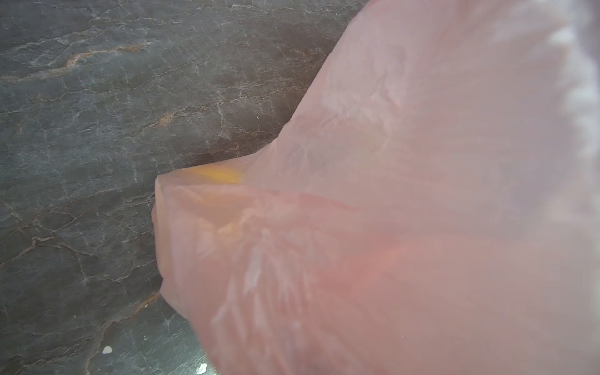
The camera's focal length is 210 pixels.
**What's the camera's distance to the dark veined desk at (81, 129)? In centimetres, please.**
22.0 cm.

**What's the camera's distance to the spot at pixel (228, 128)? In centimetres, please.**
26.7 cm.

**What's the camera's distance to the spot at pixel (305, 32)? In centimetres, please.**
35.4 cm.

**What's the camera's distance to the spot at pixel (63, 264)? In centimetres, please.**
18.7 cm.

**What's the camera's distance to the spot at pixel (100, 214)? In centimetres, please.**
20.4 cm.

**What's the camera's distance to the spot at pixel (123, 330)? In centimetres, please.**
18.6 cm.

